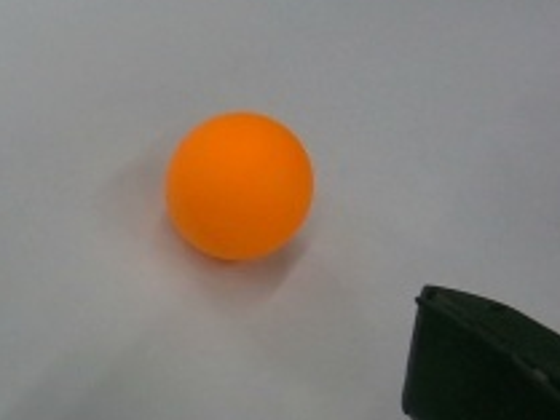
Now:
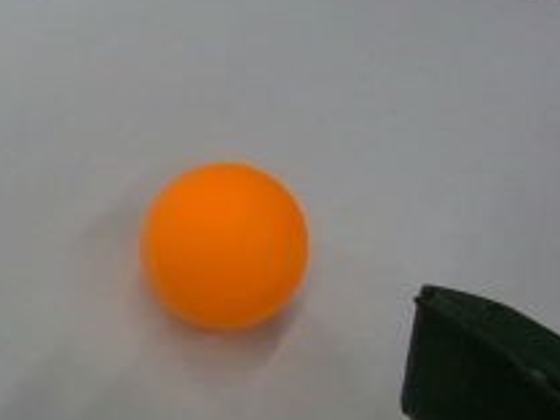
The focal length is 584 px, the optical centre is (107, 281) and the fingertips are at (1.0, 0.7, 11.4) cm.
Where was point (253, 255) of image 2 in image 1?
[267, 189]
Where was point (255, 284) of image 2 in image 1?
[268, 218]
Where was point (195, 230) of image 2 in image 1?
[216, 169]
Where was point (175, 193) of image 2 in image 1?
[198, 139]
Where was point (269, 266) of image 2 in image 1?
[280, 201]
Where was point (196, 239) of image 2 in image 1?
[217, 177]
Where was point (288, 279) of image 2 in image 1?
[297, 212]
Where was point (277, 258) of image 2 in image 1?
[287, 193]
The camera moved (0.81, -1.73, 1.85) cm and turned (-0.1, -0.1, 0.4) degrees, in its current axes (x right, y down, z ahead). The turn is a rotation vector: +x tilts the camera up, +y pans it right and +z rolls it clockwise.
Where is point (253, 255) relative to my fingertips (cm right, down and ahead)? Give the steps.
Match in image 1: (267, 189)
Lens distortion: small
With the camera's turn undone = (267, 189) rotated by (0.1, 0.1, -0.4) degrees = (267, 187)
Parallax in y = 187 - 255 = -68 px
Pixels from centre = 187 - 281 = -94 px
Depth = (focal length * move down - pixels from centre * move ahead) / parallax = (584 * (-1.73) - (-94) * 1.85) / (-68) = (-1010.32 - (-173.9)) / (-68) = -836.42 / (-68) = 12.3 cm
Right of the camera = (x - centre x) * depth / focal length = (253 - 107) * 12.3 / 584 = 3.1 cm
Down from the camera = (y - centre y) * depth / focal length = (255 - 281) * 12.3 / 584 = -0.5 cm
Offset = (right, down, depth) - fingertips = (3.1, -0.5, 12.3) - (1.0, 0.7, 11.4) = (2.1, -1.2, 0.9) cm
Would the fingertips close on that exact spot? maybe
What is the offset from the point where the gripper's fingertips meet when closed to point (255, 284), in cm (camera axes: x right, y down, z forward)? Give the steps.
Match in image 1: (268, 218)
Lens distortion: small
With the camera's turn undone = (268, 218) rotated by (0.1, 0.1, -0.4) degrees = (269, 216)
Parallax in y = 216 - 284 = -68 px
Pixels from centre = 216 - 281 = -65 px
Depth = (focal length * move down - pixels from centre * move ahead) / parallax = (584 * (-1.73) - (-65) * 1.85) / (-68) = (-1010.32 - (-120.25)) / (-68) = -890.07 / (-68) = 13.1 cm
Right of the camera = (x - centre x) * depth / focal length = (255 - 107) * 13.1 / 584 = 3.3 cm
Down from the camera = (y - centre y) * depth / focal length = (284 - 281) * 13.1 / 584 = 0.1 cm
Offset = (right, down, depth) - fingertips = (3.3, 0.1, 13.1) - (1.0, 0.7, 11.4) = (2.3, -0.6, 1.7) cm
Would the fingertips close on that exact spot? no
